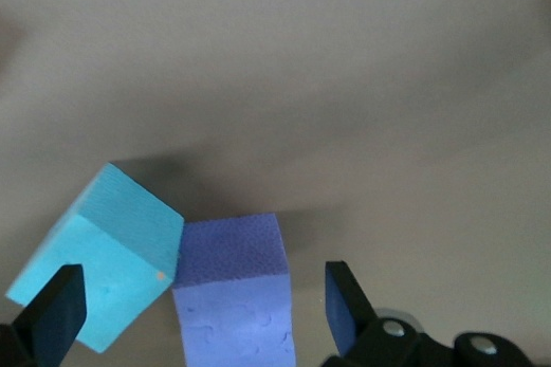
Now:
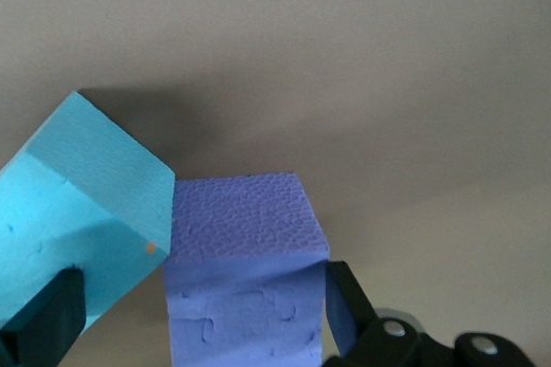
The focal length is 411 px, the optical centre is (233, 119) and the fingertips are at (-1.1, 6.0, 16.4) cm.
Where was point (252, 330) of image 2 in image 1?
[241, 333]
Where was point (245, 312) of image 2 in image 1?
[235, 320]
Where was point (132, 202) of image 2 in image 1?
[148, 243]
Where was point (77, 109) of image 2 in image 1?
[110, 177]
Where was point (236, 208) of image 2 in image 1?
[226, 244]
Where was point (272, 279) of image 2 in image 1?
[251, 296]
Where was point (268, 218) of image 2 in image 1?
[248, 251]
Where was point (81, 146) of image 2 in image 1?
[113, 204]
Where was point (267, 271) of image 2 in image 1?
[246, 290]
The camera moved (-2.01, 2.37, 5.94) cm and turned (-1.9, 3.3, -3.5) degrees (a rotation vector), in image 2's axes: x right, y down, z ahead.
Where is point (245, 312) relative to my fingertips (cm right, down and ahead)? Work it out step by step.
Same point in image 1: (235, 320)
Lens distortion: small
With the camera's turn undone = (235, 320) rotated by (1.9, -3.3, 3.5) degrees = (200, 303)
Disparity in x = 200 − 245 = -45 px
Pixels from centre = 200 − 233 = -33 px
Depth = (focal length × move right − pixels from centre × move ahead) / disparity = (411 × (-2.01) − (-33) × 5.94) / (-45) = (-826.11 − (-196.02)) / (-45) = -630.09 / (-45) = 14.0 cm
Right of the camera = (x − centre x) × depth / focal length = (245 − 233) × 14.0 / 411 = 0.4 cm
Down from the camera = (y − centre y) × depth / focal length = (312 − 119) × 14.0 / 411 = 6.6 cm
From the fingertips = (right, down, depth) − fingertips = (0.4, 6.6, 14.0) − (-1.1, 6.0, 16.4) = (1.5, 0.6, -2.4) cm
Between the fingers? yes
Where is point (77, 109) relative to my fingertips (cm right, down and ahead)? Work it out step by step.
Same point in image 1: (110, 177)
Lens distortion: small
With the camera's turn undone = (110, 177) rotated by (1.9, -3.3, 3.5) degrees = (81, 156)
Disparity in y = 156 − 109 = 47 px
Pixels from centre = 156 − 119 = 37 px
Depth = (focal length × move down − pixels from centre × move ahead) / disparity = (411 × 2.37 − 37 × 5.94) / 47 = (974.07 − 219.78) / 47 = 754.29 / 47 = 16.0 cm
Right of the camera = (x − centre x) × depth / focal length = (77 − 233) × 16.0 / 411 = -6.1 cm
Down from the camera = (y − centre y) × depth / focal length = (109 − 119) × 16.0 / 411 = -0.4 cm
From the fingertips = (right, down, depth) − fingertips = (-6.1, -0.4, 16.0) − (-1.1, 6.0, 16.4) = (-5.0, -6.4, -0.4) cm
Between the fingers? no
